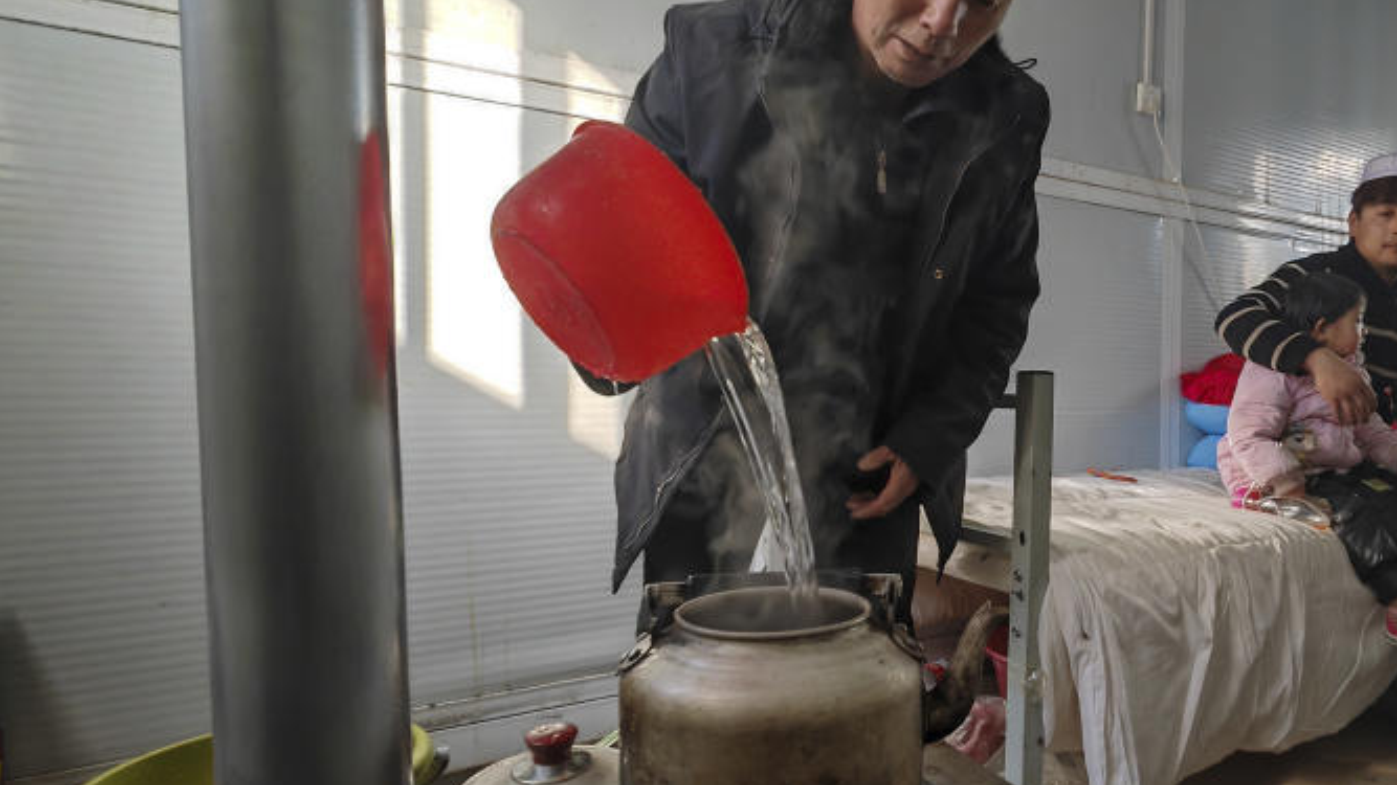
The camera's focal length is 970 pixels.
The red plastic jug — depth? Use millimeters. Roughly is fine. ~647 mm
How far into the scene is the metal kettle, counting from the camera? Use millimeters. Roughly is fine. ~625 mm
Tell me how far it is between the metal kettle at pixel (x=769, y=744) and the red plastic jug at pixel (x=618, y=256). Use millimeters. Roughly is fine. ~335 mm
